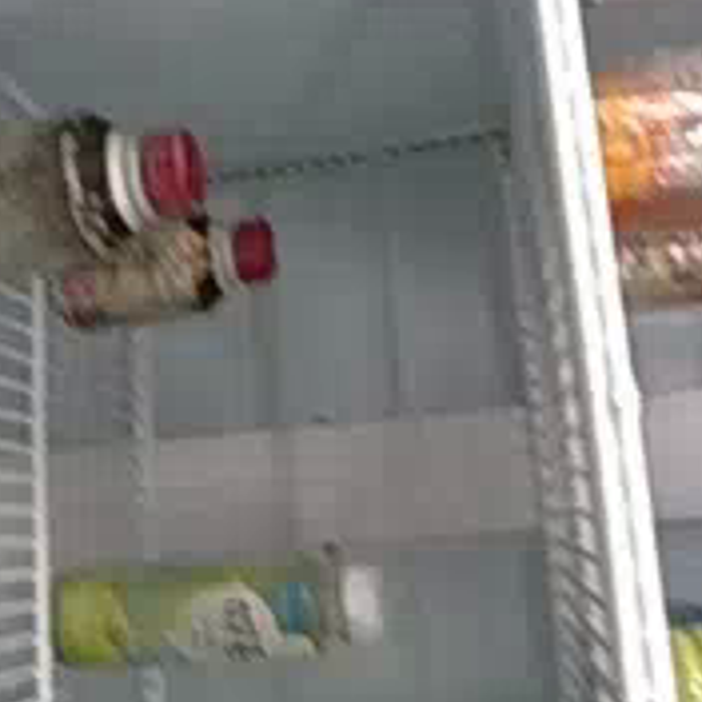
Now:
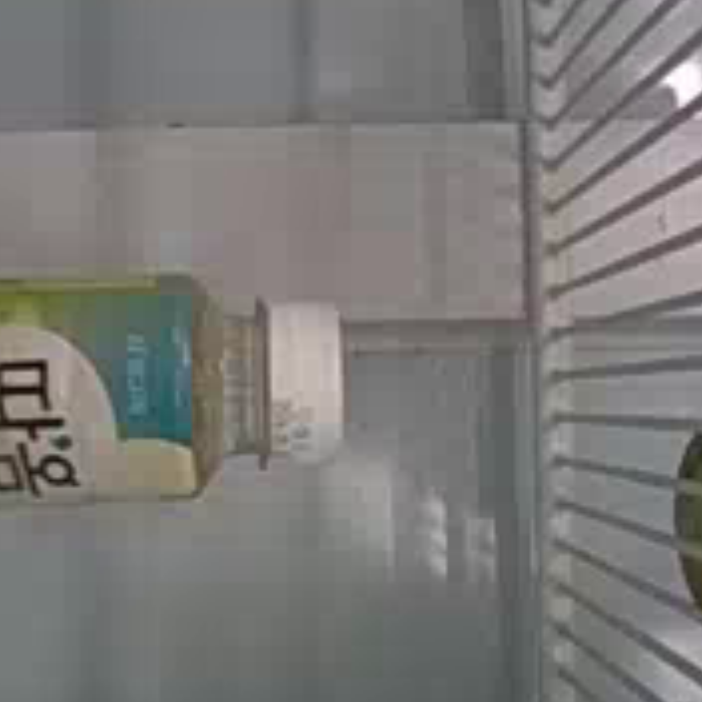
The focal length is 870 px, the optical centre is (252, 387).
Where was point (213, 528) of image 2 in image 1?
[357, 668]
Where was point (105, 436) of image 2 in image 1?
[273, 634]
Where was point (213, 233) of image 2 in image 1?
[345, 488]
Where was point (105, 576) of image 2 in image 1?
[295, 699]
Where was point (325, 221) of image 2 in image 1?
[411, 476]
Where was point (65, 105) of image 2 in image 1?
[256, 414]
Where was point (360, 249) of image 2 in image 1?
[434, 492]
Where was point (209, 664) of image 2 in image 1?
out of view
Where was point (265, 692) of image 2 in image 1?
out of view
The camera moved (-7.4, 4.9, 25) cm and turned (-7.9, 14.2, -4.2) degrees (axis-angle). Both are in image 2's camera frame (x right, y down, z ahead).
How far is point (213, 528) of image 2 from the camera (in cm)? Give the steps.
Match in image 1: (357, 668)
Lens distortion: small
With the camera's turn undone = (357, 668) rotated by (7.9, -14.2, 4.2) degrees = (124, 540)
Shift in x = 124 - 213 = -89 px
Pixels from centre = 124 - 252 = -128 px
Depth = (focal length × move right - pixels from centre × move ahead) / shift = (870 × (-7.4) - (-128) × 25) / (-89) = (-6438 - (-3200)) / (-89) = -3238 / (-89) = 36.4 cm
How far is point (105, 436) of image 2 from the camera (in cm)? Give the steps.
Match in image 1: (273, 634)
Lens distortion: small
With the camera's turn undone = (273, 634) rotated by (7.9, -14.2, 4.2) degrees = (43, 506)
Shift in y = 506 - 436 = 70 px
Pixels from centre = 506 - 387 = 119 px
Depth = (focal length × move down - pixels from centre × move ahead) / shift = (870 × 4.9 - 119 × 25) / 70 = (4263 - 2975) / 70 = 1288 / 70 = 18.4 cm
